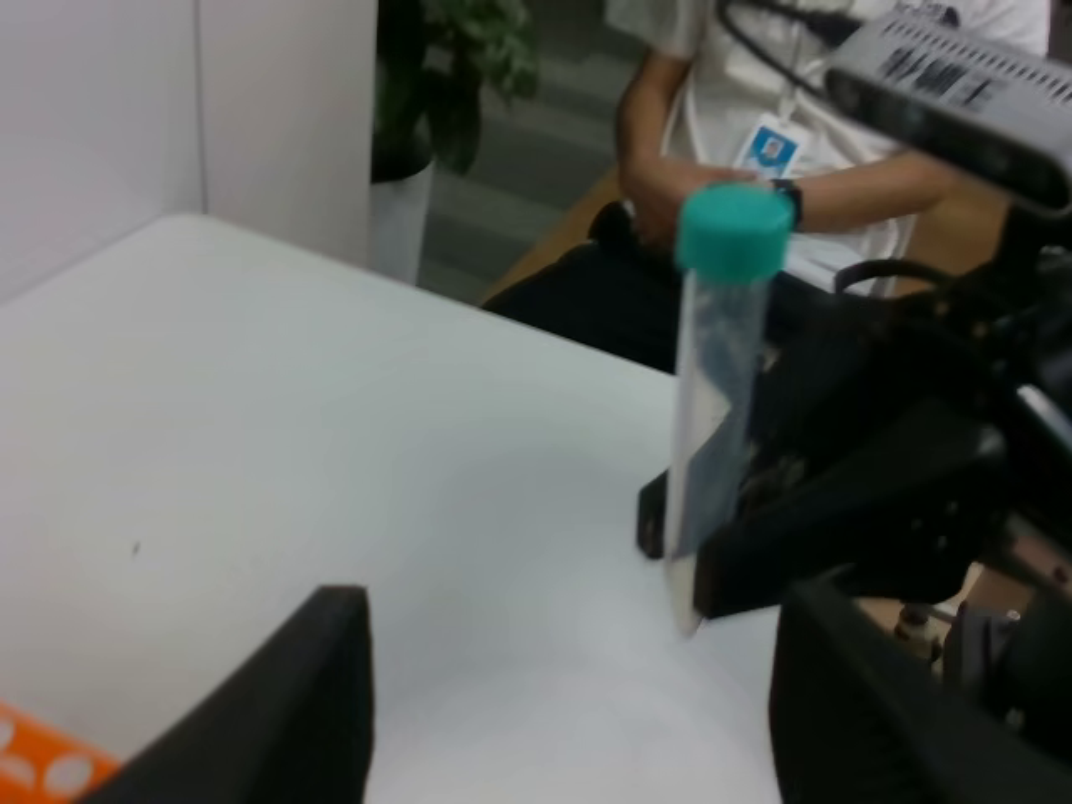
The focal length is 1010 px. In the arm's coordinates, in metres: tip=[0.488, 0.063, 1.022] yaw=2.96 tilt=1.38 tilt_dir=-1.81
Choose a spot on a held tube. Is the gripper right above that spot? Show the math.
Held tube: at (721, 387)
Where the gripper would land: below the picture
Error right in the picture ~ 0.039 m
Error up in the picture ~ 0.092 m
Picture right, in the arm's axes = (cos(yaw), sin(yaw)) = (cos(2.96), sin(2.96)) = (-0.984, 0.181)
Picture up, in the arm's axes = (-sin(yaw), cos(yaw)) = (-0.181, -0.984)
Move = error right * picture right + error up * picture up = 0.039 * (-0.984, 0.181) + 0.092 * (-0.181, -0.984) = (-0.055, -0.083) m
New position = tip + move = (0.488, 0.063) + (-0.055, -0.083) = (0.433, -0.020) m
Length of the move = sqrt((-0.055)**2 + (-0.083)**2) = 0.100 m
Lined up (within 0.02 m)? 0.100 >= 0.02, so no
